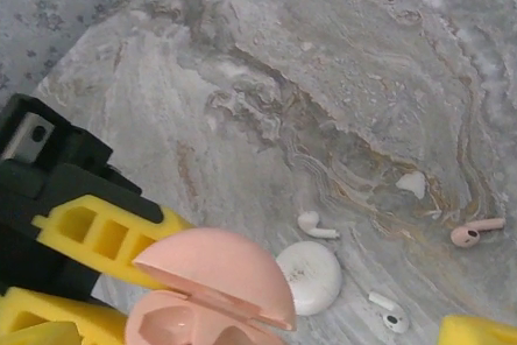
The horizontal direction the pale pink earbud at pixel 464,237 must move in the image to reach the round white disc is left.
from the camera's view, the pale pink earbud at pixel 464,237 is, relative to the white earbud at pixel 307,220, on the right.
